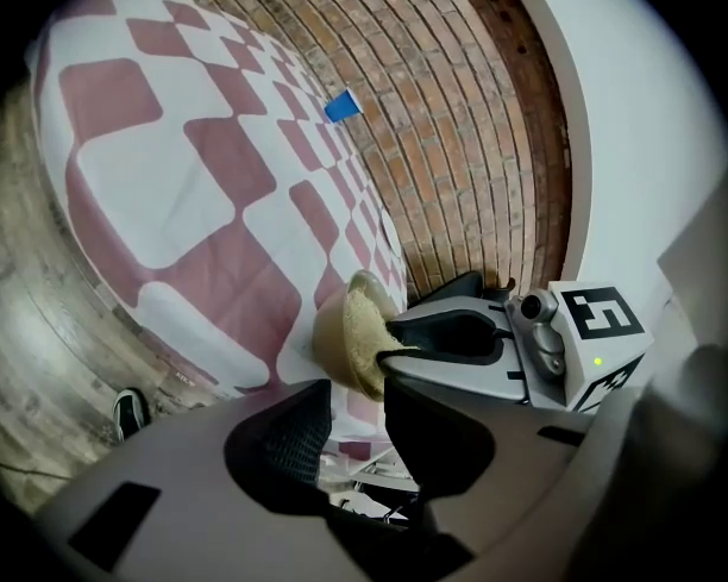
Between point (362, 185) and point (239, 145), the object deeper in the scene is point (362, 185).
Point (457, 256) has a depth from the camera of 0.695 m.
A string stretched from point (487, 319) to point (225, 150) would measure 0.257 m.
